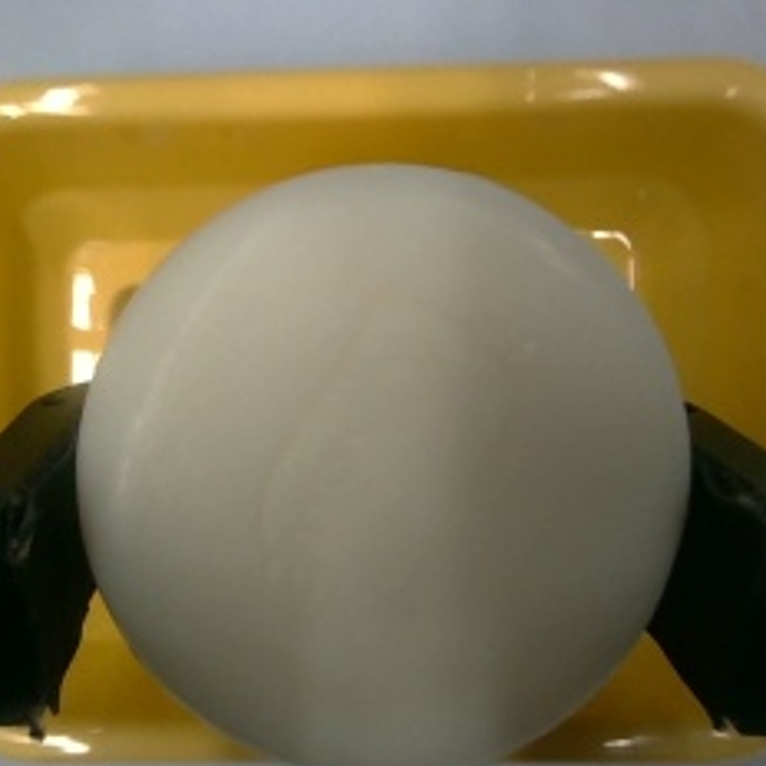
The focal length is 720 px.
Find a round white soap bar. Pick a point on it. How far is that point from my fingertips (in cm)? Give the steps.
Where the fingertips would meet: pixel (339, 450), depth: about 11.2 cm
Round white soap bar: pixel (384, 434), depth: about 6.2 cm
Ahead = object depth - fingertip depth = 6.2 - 11.2 = -5.0 cm
Right of the fingertips: about 0.0 cm
Down from the fingertips: about -0.5 cm
Total distance = sqrt(ahead^2 + right^2 + down^2) = sqrt((-5.0)^2 + 0.0^2 + (-0.5)^2) = 5.0 cm
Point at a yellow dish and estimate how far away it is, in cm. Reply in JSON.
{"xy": [678, 156], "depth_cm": 10.1}
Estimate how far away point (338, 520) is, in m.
0.06
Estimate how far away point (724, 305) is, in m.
0.11
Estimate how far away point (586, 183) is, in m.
0.11
